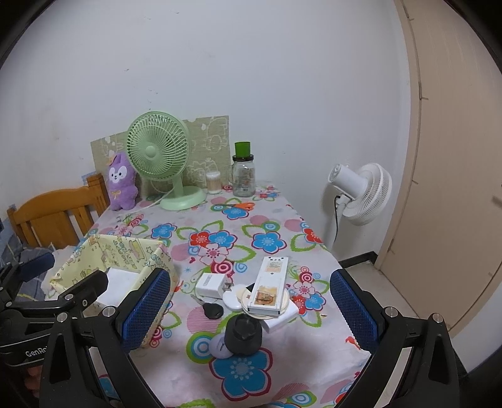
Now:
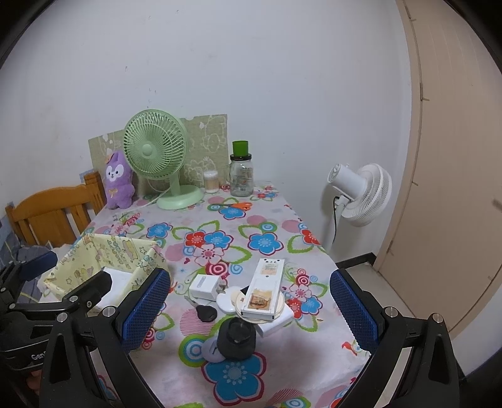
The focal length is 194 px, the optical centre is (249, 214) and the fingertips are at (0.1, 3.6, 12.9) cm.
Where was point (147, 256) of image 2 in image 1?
[155, 255]
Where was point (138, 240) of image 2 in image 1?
[144, 240]
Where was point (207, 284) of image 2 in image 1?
[213, 283]
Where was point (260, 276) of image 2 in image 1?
[265, 274]
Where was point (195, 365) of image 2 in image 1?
[203, 362]
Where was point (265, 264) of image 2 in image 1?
[270, 262]
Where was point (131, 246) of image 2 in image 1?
[138, 247]
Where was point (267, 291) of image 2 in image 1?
[273, 288]
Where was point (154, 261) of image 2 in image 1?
[161, 260]
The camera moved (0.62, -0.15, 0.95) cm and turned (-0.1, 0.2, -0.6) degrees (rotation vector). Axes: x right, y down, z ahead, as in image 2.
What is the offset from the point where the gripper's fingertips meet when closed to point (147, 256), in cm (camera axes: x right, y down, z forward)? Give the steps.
In image 1: (155, 255)
Lens distortion: too large to triangulate
Depth by eye ≈ 26.0 cm
Right of the camera ≈ -15.4 cm
Down from the camera ≈ 6.3 cm
Offset = (right, down, depth) - fingertips = (-15.4, 6.3, 26.0) - (0.1, 3.6, 12.9) = (-15.5, 2.7, 13.1) cm
Between the fingers? no
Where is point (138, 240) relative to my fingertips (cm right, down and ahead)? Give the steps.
In image 1: (144, 240)
Lens distortion: too large to triangulate
Depth by eye ≈ 29.2 cm
Right of the camera ≈ -19.2 cm
Down from the camera ≈ 4.5 cm
Offset = (right, down, depth) - fingertips = (-19.2, 4.5, 29.2) - (0.1, 3.6, 12.9) = (-19.3, 0.9, 16.3) cm
Between the fingers? no
